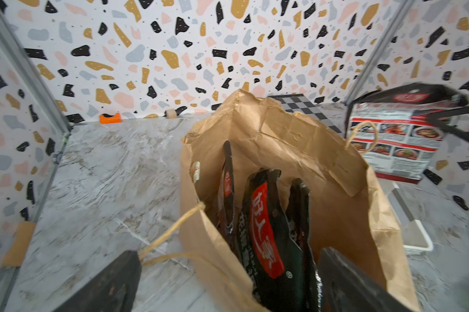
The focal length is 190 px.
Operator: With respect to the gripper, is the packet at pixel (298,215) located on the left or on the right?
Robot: right
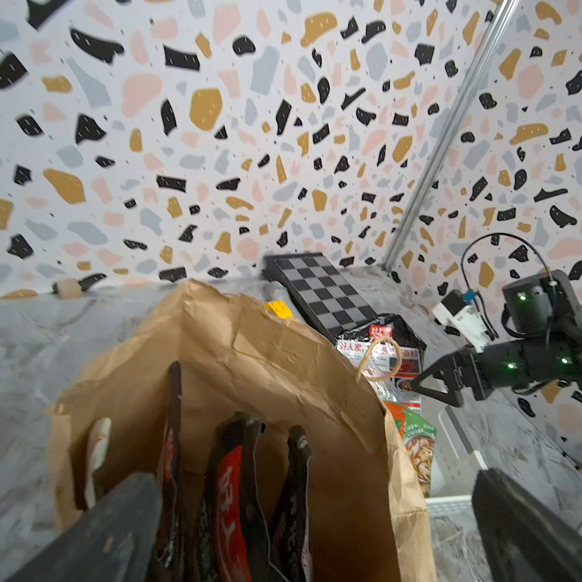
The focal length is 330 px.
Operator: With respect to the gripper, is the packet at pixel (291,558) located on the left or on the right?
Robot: left
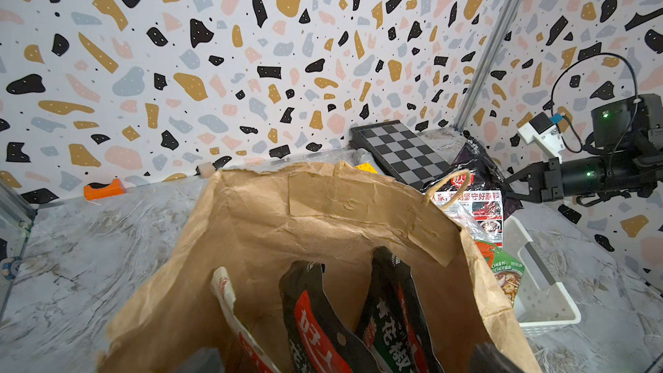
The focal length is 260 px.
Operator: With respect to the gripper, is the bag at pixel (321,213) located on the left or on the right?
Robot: left
